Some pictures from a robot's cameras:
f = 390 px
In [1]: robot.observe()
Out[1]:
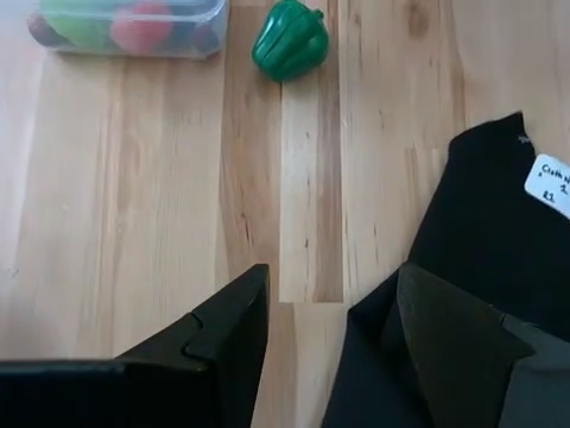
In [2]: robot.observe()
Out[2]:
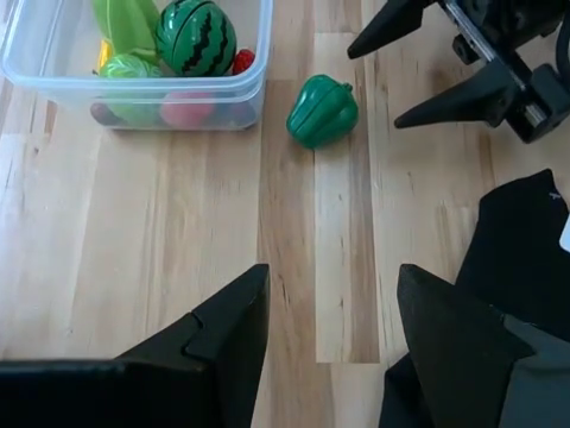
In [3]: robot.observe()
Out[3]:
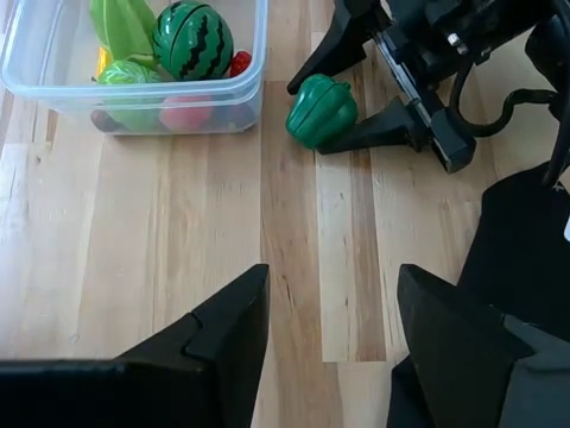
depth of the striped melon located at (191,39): 285 millimeters
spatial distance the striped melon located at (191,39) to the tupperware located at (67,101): 96 millimeters
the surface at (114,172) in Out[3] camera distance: 321 millimeters
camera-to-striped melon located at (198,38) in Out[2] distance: 285 millimeters
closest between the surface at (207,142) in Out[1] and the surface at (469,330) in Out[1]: The surface at (469,330) in Out[1]
